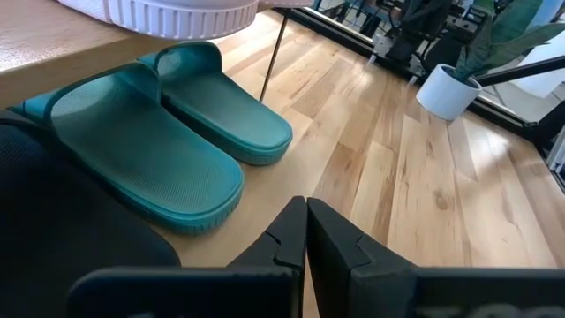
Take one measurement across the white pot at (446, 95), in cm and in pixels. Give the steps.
Actual span ≈ 9.4 cm
Opposite edges: (428, 78), (467, 106)
Apparent span = √((467 − 428)² + (106 − 78)²) = 48 px
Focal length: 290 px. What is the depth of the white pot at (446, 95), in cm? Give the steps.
Depth = focal length × actual span ÷ apparent span = 290 × 9.4 ÷ 48 = 56.8 cm
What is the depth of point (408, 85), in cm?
65.4
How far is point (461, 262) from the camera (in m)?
0.307
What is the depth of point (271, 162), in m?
0.315
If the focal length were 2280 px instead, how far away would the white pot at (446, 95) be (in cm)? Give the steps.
Depth = focal length × actual span ÷ apparent span = 2280 × 9.4 ÷ 48 = 446.5 cm
